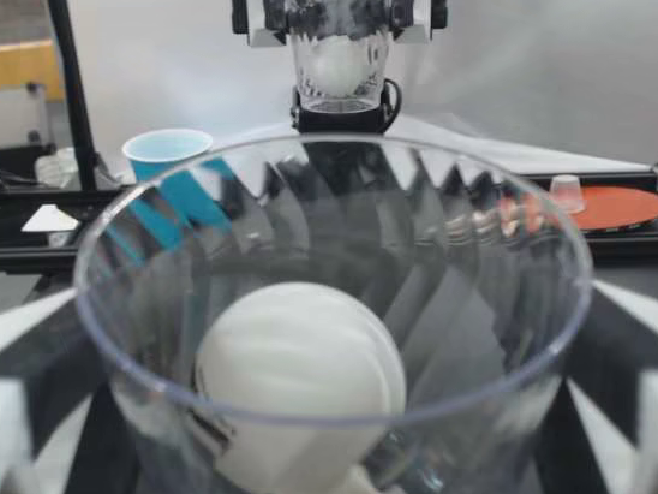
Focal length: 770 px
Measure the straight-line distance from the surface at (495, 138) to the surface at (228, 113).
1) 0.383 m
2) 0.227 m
1
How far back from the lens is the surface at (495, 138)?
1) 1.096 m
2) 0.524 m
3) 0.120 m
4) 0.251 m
1
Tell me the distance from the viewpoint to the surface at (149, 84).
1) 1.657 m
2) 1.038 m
2
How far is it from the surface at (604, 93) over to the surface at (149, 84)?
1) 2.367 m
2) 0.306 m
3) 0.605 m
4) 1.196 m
3
